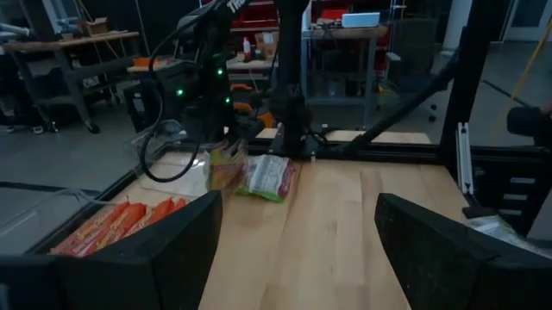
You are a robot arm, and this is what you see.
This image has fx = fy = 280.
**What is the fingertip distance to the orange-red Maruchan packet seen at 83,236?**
14.3 inches

